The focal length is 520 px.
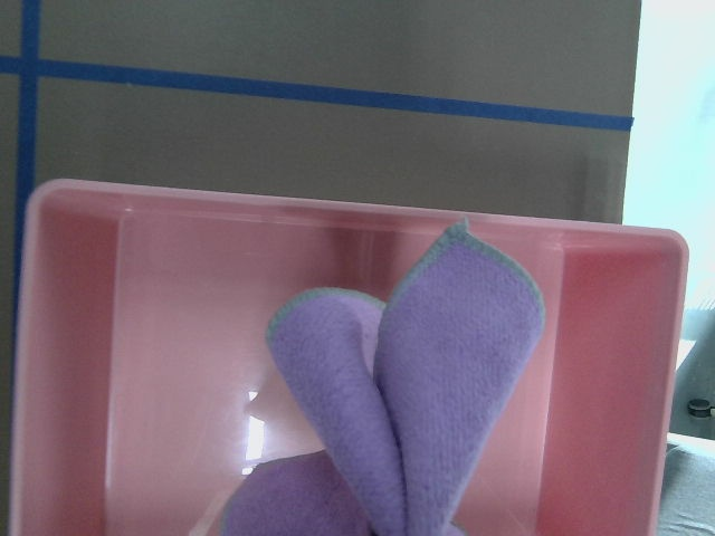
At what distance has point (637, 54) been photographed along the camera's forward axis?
14.57 inches

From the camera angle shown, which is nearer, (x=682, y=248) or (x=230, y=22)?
(x=682, y=248)

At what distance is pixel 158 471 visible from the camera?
333 millimetres

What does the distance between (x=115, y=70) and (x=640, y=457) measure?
1.261 ft

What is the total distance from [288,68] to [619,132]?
239mm

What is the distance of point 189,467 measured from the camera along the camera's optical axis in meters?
0.336

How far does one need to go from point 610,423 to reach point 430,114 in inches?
8.99

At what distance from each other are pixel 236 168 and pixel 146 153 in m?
0.055

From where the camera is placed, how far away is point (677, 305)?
0.915ft

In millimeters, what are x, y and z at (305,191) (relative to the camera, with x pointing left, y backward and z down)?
(35, -339, -49)

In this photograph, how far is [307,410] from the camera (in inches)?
6.59

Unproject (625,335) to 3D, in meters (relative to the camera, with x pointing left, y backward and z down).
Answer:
(-0.160, -0.311, 0.042)

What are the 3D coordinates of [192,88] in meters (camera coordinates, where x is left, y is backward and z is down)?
(0.104, -0.323, -0.111)

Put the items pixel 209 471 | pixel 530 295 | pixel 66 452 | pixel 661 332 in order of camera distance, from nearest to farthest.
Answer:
pixel 530 295
pixel 66 452
pixel 661 332
pixel 209 471

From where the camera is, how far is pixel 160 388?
0.330 m

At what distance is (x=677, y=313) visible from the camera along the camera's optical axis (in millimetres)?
279

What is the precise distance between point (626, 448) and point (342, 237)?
0.214m

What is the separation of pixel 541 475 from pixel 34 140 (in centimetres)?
40.6

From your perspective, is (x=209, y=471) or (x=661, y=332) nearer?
(x=661, y=332)

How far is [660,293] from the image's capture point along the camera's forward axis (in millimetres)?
288

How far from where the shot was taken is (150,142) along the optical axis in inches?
12.63

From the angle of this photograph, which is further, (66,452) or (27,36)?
(27,36)

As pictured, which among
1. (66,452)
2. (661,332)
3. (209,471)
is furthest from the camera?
(209,471)
